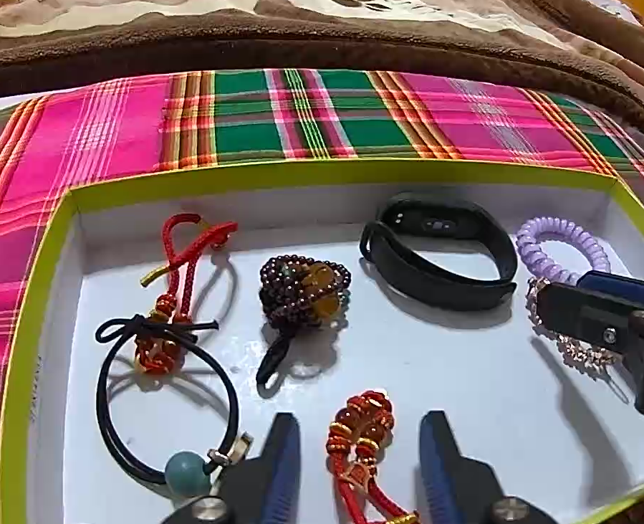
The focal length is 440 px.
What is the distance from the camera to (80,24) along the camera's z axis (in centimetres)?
52.3

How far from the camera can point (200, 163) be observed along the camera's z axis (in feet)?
0.726

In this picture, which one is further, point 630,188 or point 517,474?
point 630,188

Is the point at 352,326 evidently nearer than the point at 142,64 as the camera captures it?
Yes

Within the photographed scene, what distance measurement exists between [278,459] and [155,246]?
0.113 meters

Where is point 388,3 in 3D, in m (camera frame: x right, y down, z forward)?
(0.124, -0.536, 0.790)

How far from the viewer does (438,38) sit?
1.478 ft

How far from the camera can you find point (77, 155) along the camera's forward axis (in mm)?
223

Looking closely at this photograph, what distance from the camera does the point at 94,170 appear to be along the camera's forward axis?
0.701 ft

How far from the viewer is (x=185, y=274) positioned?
0.541ft

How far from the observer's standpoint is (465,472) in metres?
0.084

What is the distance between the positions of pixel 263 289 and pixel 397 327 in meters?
0.052

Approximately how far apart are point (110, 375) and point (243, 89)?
0.215 meters

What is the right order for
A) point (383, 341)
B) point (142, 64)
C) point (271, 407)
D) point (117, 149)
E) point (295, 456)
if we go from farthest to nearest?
point (142, 64) > point (117, 149) > point (383, 341) > point (271, 407) > point (295, 456)

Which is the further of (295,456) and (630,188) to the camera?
(630,188)

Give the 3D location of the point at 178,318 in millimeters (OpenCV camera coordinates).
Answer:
(-49, 18, 143)

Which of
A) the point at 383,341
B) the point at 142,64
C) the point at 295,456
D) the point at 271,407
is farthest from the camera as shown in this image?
the point at 142,64

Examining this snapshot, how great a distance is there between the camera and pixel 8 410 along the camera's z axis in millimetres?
93

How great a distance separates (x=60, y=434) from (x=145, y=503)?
1.47 inches

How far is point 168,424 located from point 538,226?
0.187 m

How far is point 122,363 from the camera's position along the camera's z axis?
0.139 m

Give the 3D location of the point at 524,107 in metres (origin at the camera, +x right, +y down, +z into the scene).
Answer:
(0.162, -0.131, 0.320)

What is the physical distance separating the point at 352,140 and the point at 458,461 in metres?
0.201
